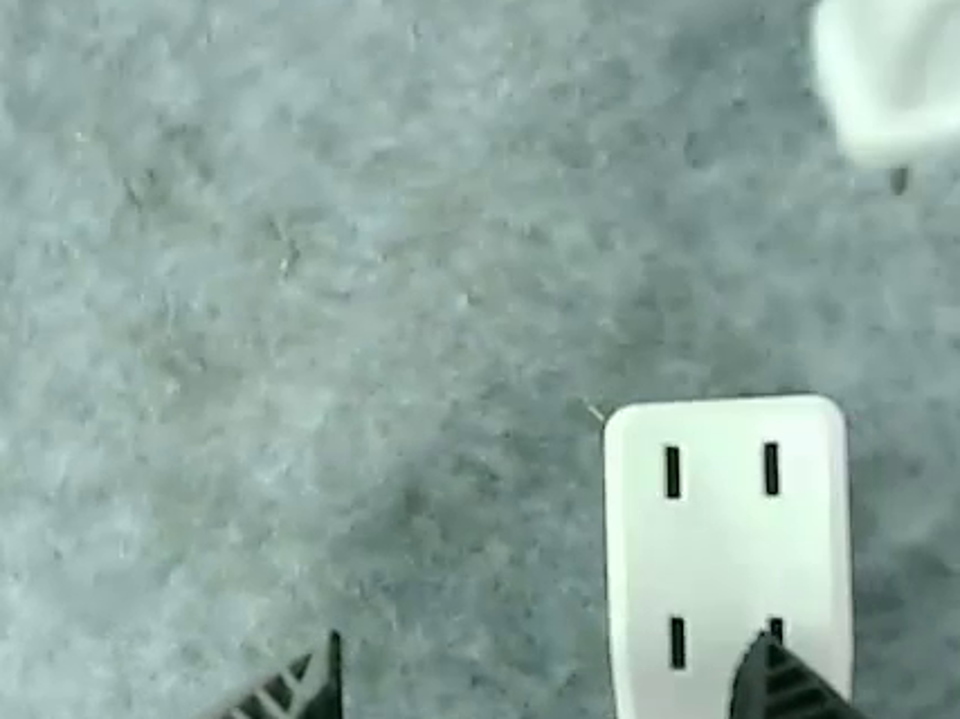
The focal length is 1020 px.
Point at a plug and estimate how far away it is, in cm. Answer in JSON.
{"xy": [725, 490], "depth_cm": 13.0}
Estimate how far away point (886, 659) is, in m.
0.127
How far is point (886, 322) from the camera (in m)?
0.130
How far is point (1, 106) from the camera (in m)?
0.163
